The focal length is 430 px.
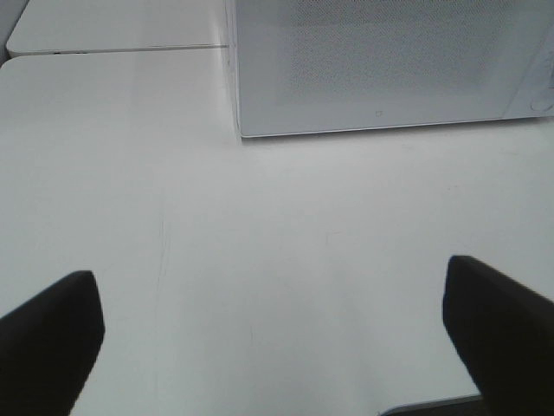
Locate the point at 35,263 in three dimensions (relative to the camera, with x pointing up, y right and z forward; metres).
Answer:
(-0.071, -0.231, 0.417)

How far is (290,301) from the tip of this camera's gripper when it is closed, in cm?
28.6

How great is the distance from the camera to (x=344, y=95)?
0.493 m

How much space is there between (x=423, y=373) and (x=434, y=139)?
296 mm

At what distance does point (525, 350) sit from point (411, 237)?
1.213 ft

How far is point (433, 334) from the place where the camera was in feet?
1.252

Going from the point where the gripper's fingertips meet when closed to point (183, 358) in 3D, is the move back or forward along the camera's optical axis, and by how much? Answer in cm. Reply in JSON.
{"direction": "forward", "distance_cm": 24.1}

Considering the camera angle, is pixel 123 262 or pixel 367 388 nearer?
pixel 367 388

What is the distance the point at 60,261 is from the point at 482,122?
1.740ft

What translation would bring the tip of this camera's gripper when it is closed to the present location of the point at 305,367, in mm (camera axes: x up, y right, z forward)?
(-117, 25, 239)

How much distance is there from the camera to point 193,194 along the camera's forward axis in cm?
47.8

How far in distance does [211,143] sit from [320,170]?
14.1 centimetres

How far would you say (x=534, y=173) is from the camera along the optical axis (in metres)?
0.512

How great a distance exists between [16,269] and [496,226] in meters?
0.487

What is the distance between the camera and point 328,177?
499 millimetres

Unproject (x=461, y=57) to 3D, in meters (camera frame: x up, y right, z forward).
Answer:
(0.145, 0.205, 0.475)

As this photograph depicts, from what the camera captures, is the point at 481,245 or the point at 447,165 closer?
the point at 481,245

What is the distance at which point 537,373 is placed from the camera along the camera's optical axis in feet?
0.276

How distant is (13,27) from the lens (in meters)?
0.687

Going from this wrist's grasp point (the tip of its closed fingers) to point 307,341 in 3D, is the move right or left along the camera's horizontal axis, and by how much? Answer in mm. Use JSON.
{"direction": "right", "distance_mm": 28}

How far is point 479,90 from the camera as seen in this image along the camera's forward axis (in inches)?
20.22

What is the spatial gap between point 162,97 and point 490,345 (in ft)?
1.821

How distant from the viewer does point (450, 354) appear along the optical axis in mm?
371

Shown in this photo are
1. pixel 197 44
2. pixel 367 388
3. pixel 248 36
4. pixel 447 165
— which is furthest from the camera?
pixel 197 44

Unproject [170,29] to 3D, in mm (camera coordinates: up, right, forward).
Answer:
(263, -172, 707)

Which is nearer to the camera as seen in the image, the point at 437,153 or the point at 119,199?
the point at 119,199

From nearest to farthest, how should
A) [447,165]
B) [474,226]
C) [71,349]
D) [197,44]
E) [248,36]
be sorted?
1. [71,349]
2. [248,36]
3. [474,226]
4. [447,165]
5. [197,44]
